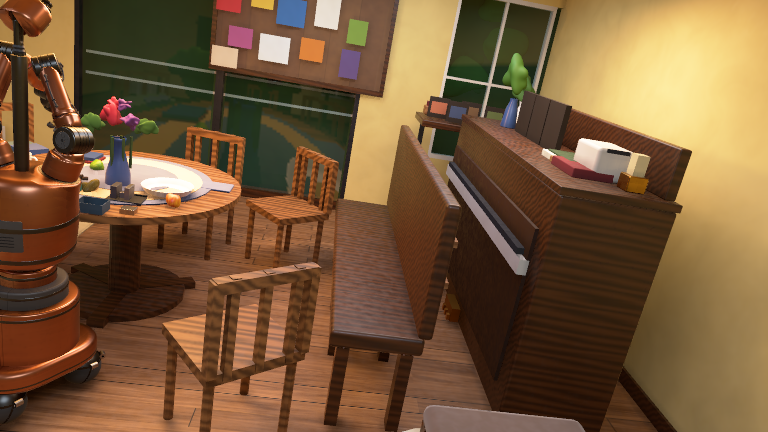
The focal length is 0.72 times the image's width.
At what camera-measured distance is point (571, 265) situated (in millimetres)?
2637

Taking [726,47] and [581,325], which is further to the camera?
[726,47]

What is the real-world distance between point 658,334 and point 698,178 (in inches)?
36.36

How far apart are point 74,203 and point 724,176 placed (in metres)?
3.111

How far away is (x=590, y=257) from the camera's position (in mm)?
2630

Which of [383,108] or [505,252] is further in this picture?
[383,108]

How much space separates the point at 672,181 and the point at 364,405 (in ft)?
6.091

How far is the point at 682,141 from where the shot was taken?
327.7 cm

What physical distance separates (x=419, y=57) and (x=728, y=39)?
2895 mm

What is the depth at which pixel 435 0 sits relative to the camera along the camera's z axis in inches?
206.59

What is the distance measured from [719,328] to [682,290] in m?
0.347

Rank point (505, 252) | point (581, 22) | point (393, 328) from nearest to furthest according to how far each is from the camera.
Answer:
1. point (393, 328)
2. point (505, 252)
3. point (581, 22)

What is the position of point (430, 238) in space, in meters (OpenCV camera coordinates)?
(0.216, 0.105, 2.586)

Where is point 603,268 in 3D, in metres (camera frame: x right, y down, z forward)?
(1.048, 0.251, 2.653)

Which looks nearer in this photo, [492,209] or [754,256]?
[754,256]

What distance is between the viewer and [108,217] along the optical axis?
268.6 centimetres

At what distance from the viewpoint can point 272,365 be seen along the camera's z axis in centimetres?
229.4

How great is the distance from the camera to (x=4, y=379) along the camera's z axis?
2229 millimetres

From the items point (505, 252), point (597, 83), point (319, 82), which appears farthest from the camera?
point (319, 82)

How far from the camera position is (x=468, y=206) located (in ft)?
12.985

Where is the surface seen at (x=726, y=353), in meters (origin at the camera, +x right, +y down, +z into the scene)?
(1.667, 0.669, 2.704)

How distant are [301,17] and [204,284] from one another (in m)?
2.739

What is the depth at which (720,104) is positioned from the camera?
3000mm
